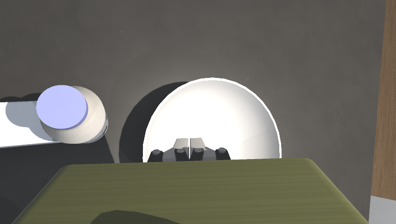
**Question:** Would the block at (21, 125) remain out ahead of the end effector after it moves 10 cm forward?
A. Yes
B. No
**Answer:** B.

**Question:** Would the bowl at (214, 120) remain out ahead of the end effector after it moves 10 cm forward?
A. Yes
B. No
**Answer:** A.

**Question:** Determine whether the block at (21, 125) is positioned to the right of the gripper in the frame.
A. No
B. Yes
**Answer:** A.

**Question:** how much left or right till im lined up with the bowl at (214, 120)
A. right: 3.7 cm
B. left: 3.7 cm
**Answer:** A.

